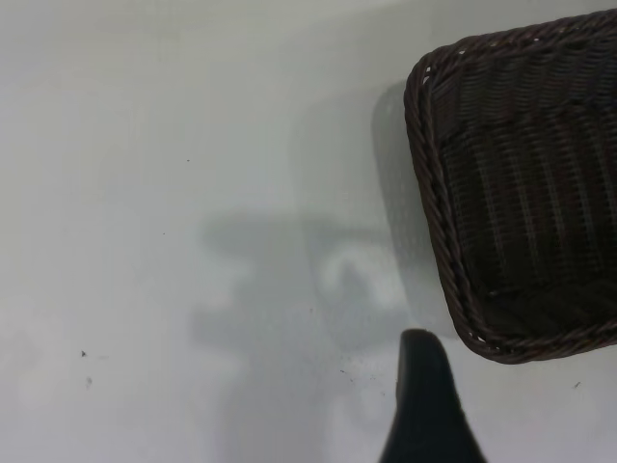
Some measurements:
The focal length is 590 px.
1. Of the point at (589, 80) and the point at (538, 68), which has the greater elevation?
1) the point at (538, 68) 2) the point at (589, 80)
1) the point at (538, 68)
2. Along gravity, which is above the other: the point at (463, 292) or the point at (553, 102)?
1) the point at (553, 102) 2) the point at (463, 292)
2) the point at (463, 292)
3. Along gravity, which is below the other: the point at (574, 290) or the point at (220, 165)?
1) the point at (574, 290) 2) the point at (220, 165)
2) the point at (220, 165)
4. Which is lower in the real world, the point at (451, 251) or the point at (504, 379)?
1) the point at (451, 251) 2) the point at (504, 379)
2) the point at (504, 379)
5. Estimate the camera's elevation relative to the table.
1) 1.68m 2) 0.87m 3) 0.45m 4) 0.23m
3) 0.45m
